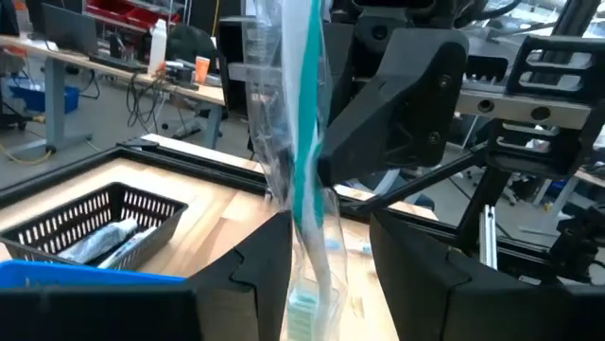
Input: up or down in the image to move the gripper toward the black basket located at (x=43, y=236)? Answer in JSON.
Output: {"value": "down"}
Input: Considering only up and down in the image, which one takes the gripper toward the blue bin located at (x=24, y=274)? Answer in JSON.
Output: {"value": "down"}
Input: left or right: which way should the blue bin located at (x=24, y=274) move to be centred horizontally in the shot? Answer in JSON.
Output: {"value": "right"}
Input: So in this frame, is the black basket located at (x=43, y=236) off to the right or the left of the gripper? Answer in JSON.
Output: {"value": "left"}
